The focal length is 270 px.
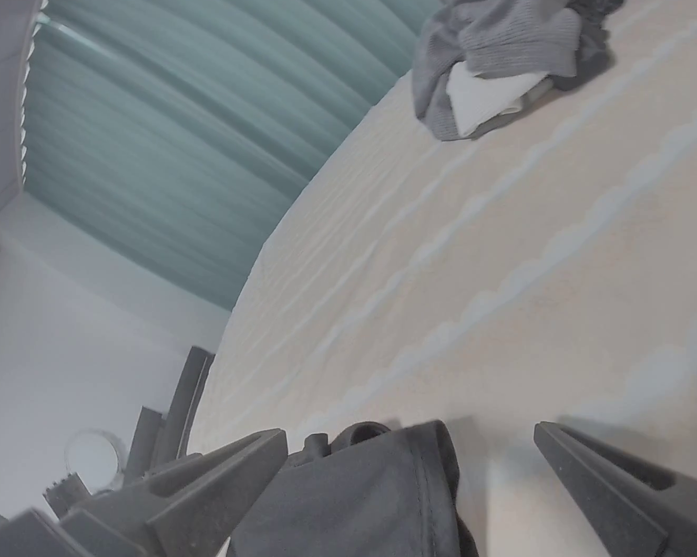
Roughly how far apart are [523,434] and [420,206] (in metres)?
0.205

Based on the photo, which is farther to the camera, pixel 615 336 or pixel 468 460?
pixel 468 460

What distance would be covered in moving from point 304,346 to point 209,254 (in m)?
2.127

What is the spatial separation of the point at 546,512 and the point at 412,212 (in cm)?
24.1

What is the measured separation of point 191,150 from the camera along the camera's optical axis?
153.4 cm

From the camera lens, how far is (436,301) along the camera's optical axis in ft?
0.541

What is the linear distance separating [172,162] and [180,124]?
27.2cm

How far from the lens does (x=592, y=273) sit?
0.287 feet

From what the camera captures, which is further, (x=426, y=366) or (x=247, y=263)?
(x=247, y=263)

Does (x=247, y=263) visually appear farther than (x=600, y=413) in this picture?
Yes

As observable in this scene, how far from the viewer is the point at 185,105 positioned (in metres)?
1.336

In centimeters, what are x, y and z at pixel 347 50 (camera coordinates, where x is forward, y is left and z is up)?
(110.6, 5.2, 109.2)

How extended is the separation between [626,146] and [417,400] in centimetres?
18.5

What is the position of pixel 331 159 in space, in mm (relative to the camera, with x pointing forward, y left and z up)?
(1127, 83, 503)

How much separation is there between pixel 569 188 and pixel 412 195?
0.168 metres

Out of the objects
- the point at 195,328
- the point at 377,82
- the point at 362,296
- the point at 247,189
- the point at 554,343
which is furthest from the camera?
the point at 195,328

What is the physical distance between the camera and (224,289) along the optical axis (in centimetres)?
241.3

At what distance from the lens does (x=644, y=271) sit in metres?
0.067

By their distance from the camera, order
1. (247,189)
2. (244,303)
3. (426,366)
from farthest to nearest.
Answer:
1. (247,189)
2. (244,303)
3. (426,366)

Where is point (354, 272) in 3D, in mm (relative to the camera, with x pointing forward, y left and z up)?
(297, -6, 7)

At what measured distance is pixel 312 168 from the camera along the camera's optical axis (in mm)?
1576

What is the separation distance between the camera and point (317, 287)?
0.374 meters

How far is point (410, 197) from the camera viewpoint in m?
0.270
